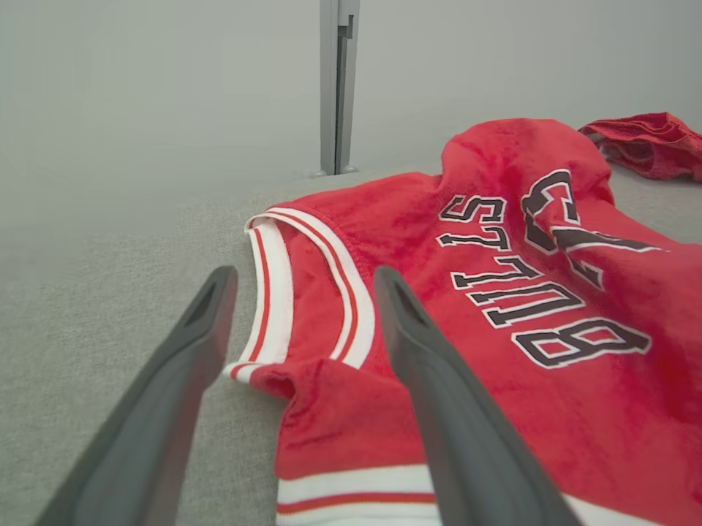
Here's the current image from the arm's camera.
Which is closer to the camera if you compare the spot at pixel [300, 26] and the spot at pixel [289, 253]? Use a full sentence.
Between the spot at pixel [300, 26] and the spot at pixel [289, 253], the one closer to the camera is the spot at pixel [289, 253].
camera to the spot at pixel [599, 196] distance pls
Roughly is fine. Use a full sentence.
The estimated depth of the spot at pixel [599, 196] from the camera is 271mm.
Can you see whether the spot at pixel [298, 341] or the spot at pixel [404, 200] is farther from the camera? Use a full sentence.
Of the spot at pixel [298, 341] and the spot at pixel [404, 200], the camera is farther from the spot at pixel [404, 200].
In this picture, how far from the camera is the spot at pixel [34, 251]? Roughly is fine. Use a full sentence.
Along the camera's viewing axis, the spot at pixel [34, 251] is 263mm out.
